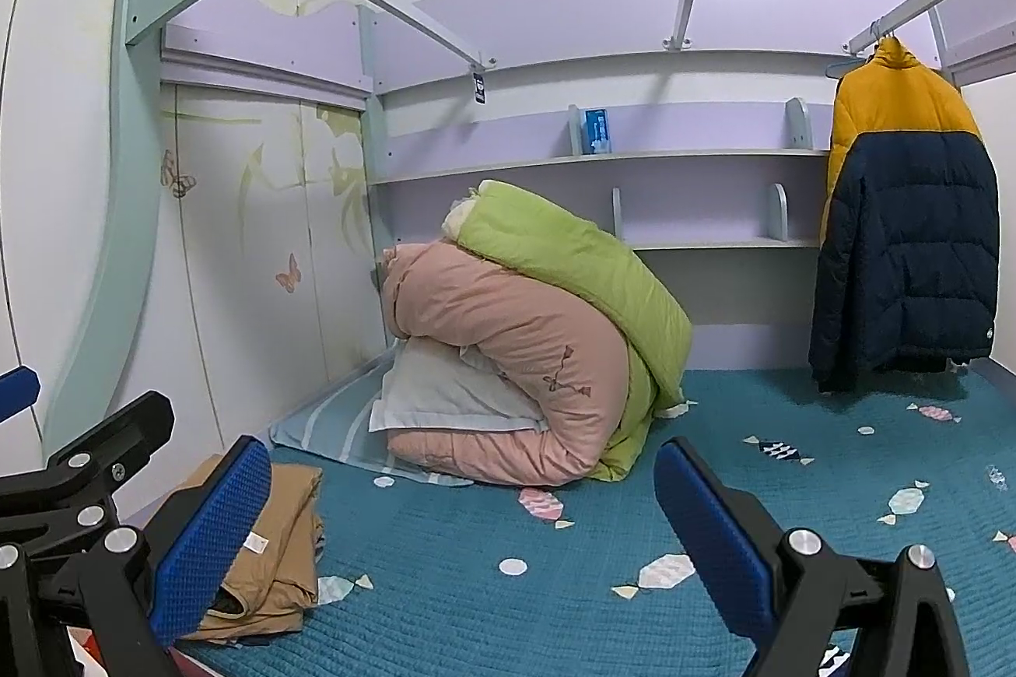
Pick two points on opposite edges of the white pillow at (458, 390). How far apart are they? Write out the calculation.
Real size ≈ 16.6 cm
Edges: (458, 348), (458, 429)
Apparent size = 429 - 348 = 81 px
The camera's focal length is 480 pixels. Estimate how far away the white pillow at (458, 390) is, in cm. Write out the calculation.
Distance from the camera = focal length · real size / apparent size = 480 · 16.6 / 81 = 98.4 cm
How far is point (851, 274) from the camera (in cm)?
81.2
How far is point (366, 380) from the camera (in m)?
1.276
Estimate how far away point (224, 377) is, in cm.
96.8
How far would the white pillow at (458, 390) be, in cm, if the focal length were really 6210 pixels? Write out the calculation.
Distance from the camera = focal length · real size / apparent size = 6210 · 16.6 / 81 = 1272.7 cm
